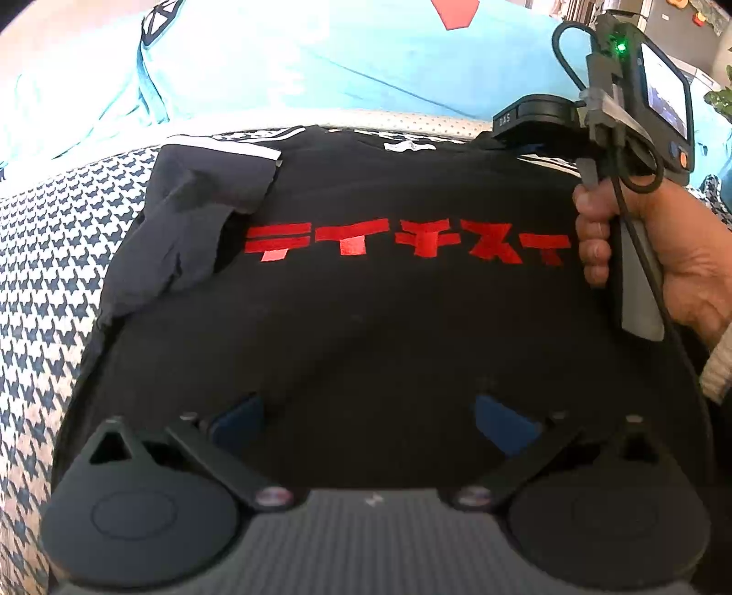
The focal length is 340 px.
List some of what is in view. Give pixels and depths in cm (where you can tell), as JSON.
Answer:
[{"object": "blue blanket", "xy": [320, 59], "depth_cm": 27.7}, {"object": "black T-shirt", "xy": [366, 311], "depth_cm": 17.4}, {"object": "houndstooth cover", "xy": [41, 256]}]

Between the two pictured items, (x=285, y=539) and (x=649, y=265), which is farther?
(x=649, y=265)

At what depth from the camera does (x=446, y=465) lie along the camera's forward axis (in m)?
0.132

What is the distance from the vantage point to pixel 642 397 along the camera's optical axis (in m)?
0.148

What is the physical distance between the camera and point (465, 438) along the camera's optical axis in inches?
5.46

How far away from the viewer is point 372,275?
0.616 feet

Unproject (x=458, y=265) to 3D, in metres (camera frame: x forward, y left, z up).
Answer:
(0.196, -0.050, 0.030)

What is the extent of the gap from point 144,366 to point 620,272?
0.268 metres

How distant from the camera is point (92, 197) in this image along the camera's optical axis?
230 mm

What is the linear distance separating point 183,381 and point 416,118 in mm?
313

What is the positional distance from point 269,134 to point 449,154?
164mm

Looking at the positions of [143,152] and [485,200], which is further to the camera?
[143,152]

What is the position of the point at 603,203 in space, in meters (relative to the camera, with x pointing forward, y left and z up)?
(0.157, -0.133, 0.065)

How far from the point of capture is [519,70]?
0.287 meters

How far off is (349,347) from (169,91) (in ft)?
1.179

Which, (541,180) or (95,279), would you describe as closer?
(95,279)

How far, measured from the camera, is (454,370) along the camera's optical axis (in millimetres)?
158

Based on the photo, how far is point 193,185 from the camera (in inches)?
7.52
